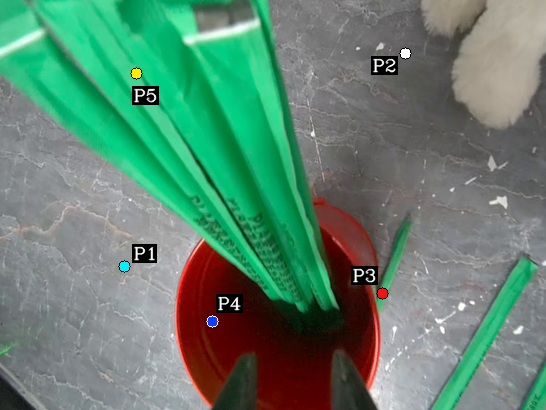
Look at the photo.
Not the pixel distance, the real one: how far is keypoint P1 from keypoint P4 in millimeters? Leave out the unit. 165
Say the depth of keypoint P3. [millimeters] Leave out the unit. 226
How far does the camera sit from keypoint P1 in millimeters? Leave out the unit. 308
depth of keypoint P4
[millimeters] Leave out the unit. 178
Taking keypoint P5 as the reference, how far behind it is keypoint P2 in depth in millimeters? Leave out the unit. 158
